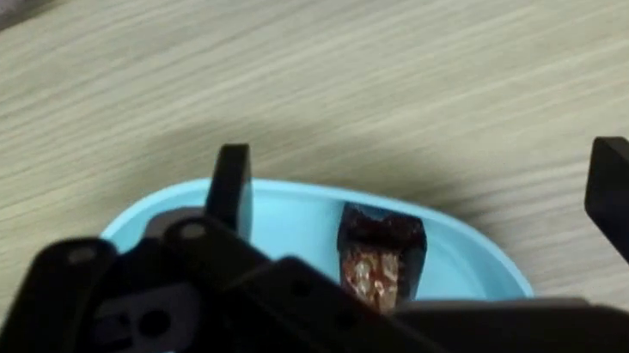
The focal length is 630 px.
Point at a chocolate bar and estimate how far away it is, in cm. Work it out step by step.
Pixel: (382, 235)
Edge pixels: (338, 252), (421, 269)
Apparent size = √((421 − 338)² + (269 − 252)²) = 85 px
Actual size ≈ 3.3 cm
Distance from the camera = focal length × actual size / apparent size = 630 × 3.3 / 85 = 24.5 cm
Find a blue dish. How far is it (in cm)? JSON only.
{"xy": [470, 271], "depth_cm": 26.0}
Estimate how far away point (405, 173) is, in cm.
25.8
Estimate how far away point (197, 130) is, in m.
0.261
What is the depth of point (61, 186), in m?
0.267
